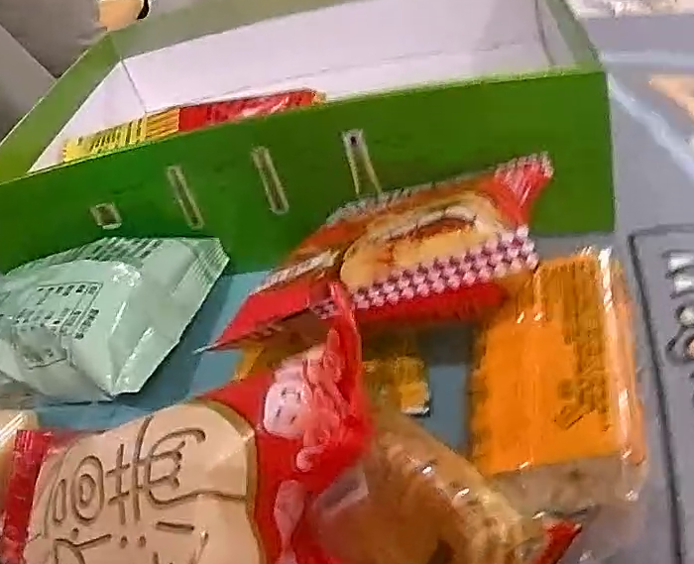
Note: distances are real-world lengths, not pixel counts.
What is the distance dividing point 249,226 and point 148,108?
23.4 centimetres

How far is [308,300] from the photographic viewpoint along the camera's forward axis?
7.60 inches

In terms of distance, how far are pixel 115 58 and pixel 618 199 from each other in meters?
0.334

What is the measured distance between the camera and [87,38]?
2.178 ft

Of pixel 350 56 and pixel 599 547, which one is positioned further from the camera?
pixel 350 56

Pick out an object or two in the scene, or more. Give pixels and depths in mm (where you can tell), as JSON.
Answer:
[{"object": "pale green bag", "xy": [75, 323], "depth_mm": 242}, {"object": "red-and-yellow packet", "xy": [193, 120]}, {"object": "red pastry pack", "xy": [432, 235], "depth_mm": 194}, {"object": "open green box", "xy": [322, 173], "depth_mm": 277}, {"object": "orange pack", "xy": [561, 364], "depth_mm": 181}]

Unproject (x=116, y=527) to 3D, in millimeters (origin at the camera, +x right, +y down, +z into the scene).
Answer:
(-44, 47, 131)

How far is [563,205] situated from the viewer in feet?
0.895

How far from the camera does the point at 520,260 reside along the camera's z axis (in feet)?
0.611

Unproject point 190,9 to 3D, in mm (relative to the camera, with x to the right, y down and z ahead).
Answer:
(-93, -177, 443)

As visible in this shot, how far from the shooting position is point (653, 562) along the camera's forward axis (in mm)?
169

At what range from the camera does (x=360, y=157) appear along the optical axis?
0.271 m

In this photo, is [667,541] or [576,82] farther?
[576,82]

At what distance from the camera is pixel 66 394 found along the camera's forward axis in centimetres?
24.8

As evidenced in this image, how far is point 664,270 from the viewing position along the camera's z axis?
0.832ft

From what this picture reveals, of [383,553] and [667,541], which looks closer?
[383,553]

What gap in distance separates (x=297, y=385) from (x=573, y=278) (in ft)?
0.328

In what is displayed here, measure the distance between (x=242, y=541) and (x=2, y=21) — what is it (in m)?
0.608
